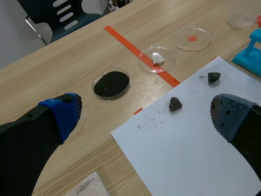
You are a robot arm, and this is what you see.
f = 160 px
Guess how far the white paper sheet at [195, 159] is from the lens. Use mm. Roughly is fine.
roughly 258 millimetres
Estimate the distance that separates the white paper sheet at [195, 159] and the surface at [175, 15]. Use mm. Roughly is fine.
roughly 429 millimetres
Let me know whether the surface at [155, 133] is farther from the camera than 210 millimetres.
yes
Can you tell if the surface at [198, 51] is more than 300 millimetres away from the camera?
yes
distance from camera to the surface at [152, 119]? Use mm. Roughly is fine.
roughly 309 millimetres
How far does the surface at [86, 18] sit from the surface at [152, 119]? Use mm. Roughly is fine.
roughly 1110 millimetres
